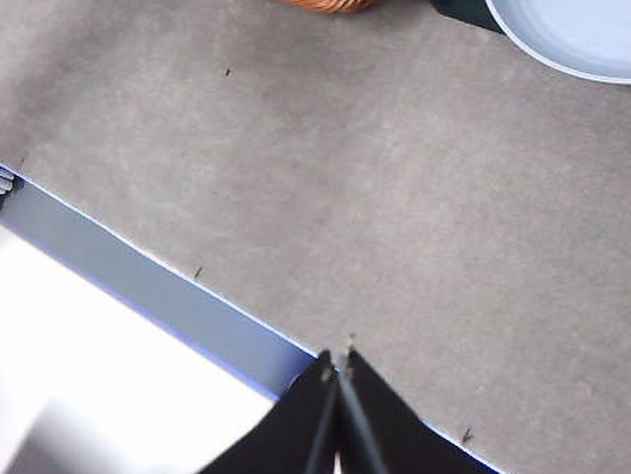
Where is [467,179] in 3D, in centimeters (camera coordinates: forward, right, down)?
(39.4, 9.5, -3.6)

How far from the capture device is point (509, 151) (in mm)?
387

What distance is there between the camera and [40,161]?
1.838ft

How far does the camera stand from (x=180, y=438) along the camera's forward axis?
1.484 feet

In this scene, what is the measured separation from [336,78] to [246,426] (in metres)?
0.253

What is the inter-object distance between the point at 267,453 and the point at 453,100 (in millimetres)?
358

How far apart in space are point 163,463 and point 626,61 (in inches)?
15.60

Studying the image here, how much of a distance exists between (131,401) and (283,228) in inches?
6.71

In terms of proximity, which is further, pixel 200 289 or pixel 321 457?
pixel 200 289

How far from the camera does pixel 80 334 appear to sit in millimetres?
506

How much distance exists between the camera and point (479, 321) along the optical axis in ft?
1.209

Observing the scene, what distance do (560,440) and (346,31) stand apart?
30.6 cm

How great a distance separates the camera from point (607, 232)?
35.1 centimetres

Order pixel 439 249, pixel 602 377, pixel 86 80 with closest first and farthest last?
pixel 602 377 → pixel 439 249 → pixel 86 80

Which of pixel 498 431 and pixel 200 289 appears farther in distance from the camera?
pixel 200 289

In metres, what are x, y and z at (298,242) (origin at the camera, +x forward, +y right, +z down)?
(0.433, -0.012, 0.004)

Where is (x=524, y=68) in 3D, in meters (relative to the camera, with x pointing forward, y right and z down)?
(0.396, 0.131, -0.106)

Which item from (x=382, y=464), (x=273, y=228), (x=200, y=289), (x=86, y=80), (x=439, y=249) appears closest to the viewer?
(x=382, y=464)

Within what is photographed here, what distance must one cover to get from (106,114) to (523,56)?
0.339 metres

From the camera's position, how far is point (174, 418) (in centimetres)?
44.9

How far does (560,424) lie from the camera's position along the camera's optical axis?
0.337 meters

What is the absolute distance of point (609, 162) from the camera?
1.181ft

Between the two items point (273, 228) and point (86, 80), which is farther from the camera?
point (86, 80)
